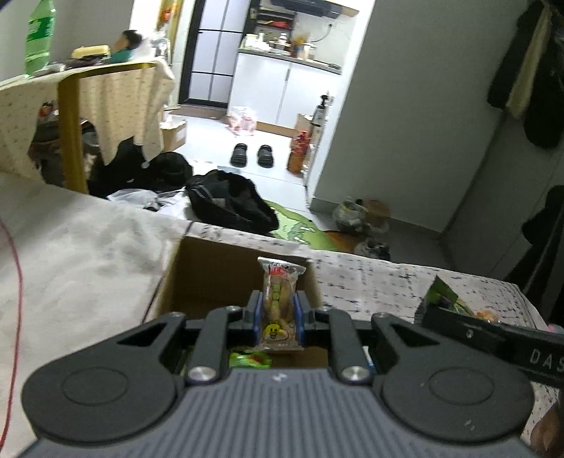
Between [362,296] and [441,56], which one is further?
[441,56]

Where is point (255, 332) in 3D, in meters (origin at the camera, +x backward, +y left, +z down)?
(-0.099, 0.010, 0.039)

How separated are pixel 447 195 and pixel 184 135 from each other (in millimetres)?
1821

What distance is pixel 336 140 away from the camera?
4.022ft

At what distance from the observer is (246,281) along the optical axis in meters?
0.308

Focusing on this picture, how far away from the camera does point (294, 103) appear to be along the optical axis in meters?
2.206

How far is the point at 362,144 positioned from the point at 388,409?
4.389 feet

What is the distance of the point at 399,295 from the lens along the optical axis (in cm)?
41.5

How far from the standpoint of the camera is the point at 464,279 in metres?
0.475

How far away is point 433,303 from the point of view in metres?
0.140

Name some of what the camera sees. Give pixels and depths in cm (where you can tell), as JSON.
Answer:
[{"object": "beige blanket", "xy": [71, 254], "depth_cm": 32.0}, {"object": "clear-wrapped bread snack", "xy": [279, 299]}, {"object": "open cardboard box", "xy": [212, 271], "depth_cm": 29.6}, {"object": "green wrapped snack", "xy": [249, 359], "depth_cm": 25.1}, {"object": "covered table", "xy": [106, 102], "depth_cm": 74.6}, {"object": "black bag", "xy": [229, 201], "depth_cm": 99.1}]

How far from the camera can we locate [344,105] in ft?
3.650

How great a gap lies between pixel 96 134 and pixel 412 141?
167.7 cm

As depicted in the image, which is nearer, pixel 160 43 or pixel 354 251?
pixel 354 251

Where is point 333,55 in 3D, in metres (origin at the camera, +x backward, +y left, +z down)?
(-2.215, -0.557, -1.853)

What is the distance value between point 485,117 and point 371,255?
1.051 meters

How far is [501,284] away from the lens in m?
0.482

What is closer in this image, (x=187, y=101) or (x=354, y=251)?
(x=354, y=251)
